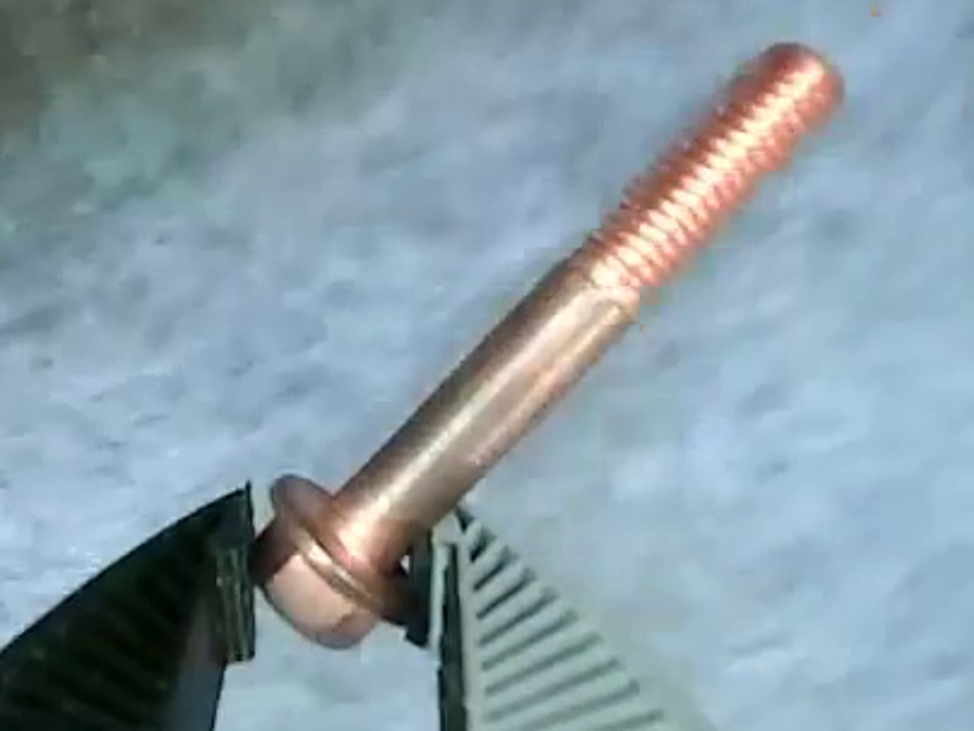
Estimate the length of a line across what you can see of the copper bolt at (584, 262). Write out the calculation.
Actual span ≈ 7.6 cm
Opposite edges: (281, 613), (769, 49)
Apparent span = √((769 - 281)² + (613 - 49)²) = 746 px
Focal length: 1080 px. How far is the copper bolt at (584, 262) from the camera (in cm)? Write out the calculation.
Depth = focal length × actual span / apparent span = 1080 × 7.6 / 746 = 11.0 cm
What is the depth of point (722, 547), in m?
0.144
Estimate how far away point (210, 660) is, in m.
0.105
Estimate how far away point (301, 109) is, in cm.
11.1
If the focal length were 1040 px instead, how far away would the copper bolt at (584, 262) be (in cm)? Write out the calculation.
Depth = focal length × actual span / apparent span = 1040 × 7.6 / 746 = 10.6 cm
